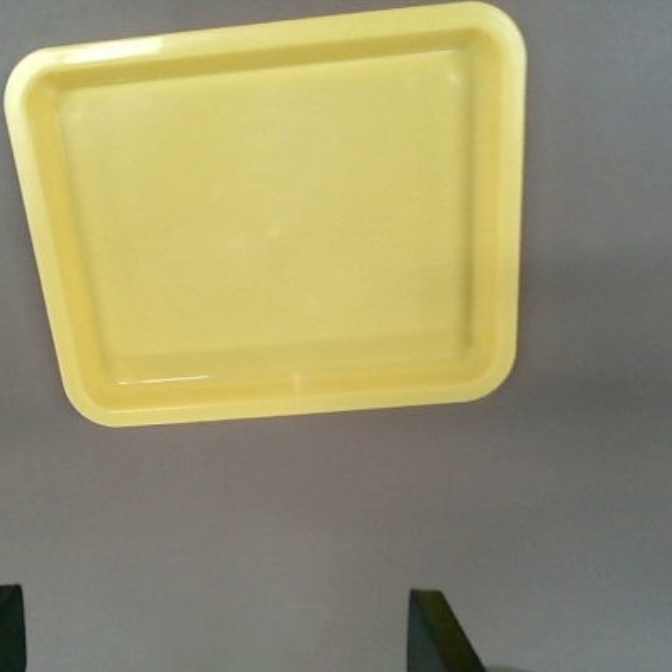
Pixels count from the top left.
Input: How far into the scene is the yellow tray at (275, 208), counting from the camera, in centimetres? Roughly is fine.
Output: 46 centimetres
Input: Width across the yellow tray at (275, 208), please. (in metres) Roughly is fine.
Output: 0.33 metres
